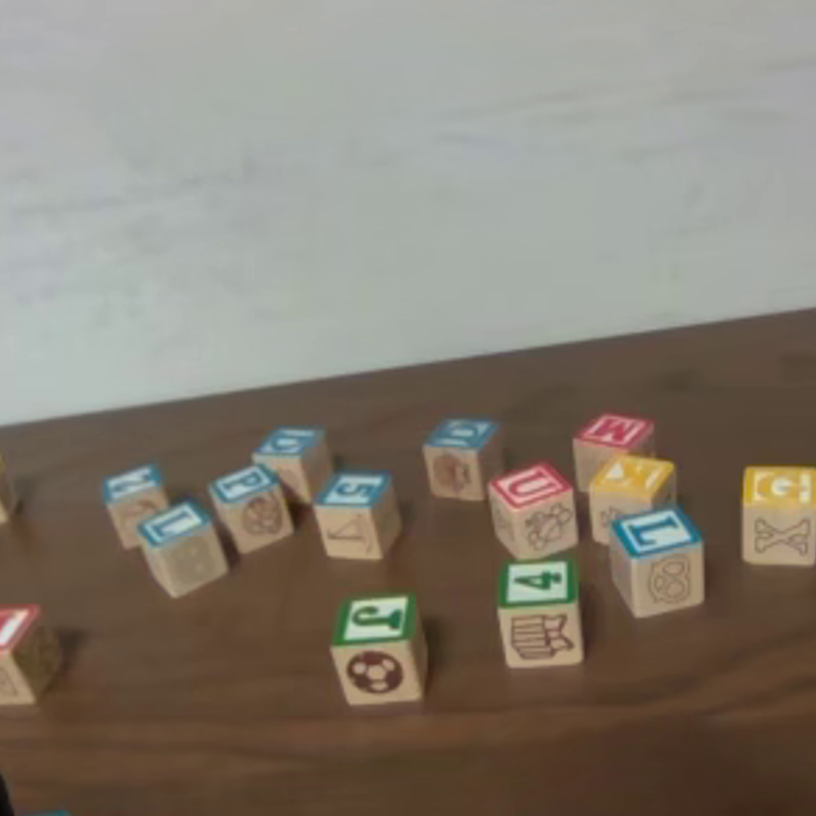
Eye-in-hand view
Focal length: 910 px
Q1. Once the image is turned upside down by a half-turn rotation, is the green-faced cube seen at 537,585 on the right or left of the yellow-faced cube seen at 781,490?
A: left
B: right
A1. B

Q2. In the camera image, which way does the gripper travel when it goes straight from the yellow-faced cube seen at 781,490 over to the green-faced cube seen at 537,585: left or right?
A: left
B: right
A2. A

